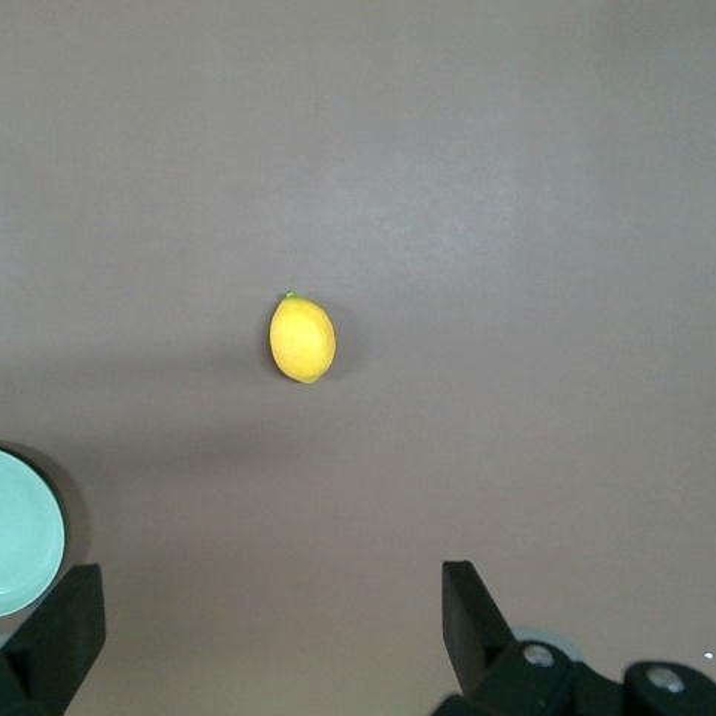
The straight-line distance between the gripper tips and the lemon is 0.402 metres.
